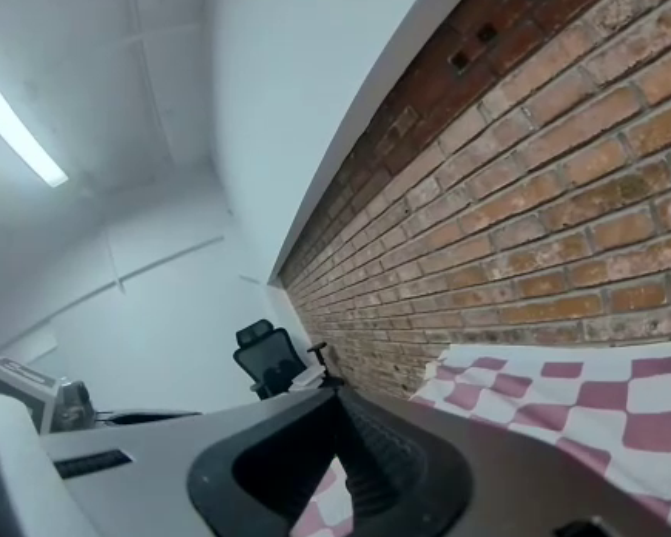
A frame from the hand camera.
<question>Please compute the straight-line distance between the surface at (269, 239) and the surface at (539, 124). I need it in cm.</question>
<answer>144.6 cm.</answer>
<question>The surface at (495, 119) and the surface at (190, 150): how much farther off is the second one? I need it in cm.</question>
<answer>190.1 cm.</answer>
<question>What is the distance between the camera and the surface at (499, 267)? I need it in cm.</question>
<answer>45.1 cm.</answer>
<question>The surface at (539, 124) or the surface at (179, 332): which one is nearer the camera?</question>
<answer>The surface at (539, 124).</answer>
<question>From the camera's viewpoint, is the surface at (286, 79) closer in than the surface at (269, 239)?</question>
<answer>Yep.</answer>
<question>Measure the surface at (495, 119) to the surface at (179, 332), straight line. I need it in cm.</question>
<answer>270.5 cm.</answer>
